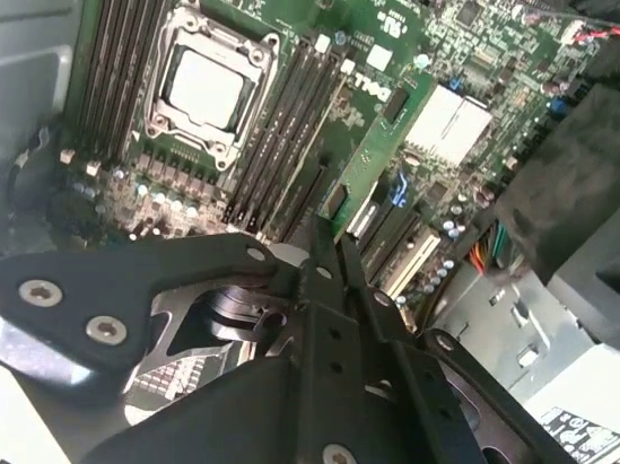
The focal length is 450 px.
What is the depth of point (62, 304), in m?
0.074
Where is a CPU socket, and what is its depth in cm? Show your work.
Position in the image: (212, 78)
Endpoints: (182, 140), (228, 28)
Size in pixels = √((228 - 182)² + (140 - 28)²) = 121 px
Real size ≈ 8.2 cm
Depth = focal length · real size / size in pixels = 450 · 8.2 / 121 = 30.5 cm
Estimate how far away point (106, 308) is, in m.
0.078
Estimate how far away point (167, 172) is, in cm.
33.9
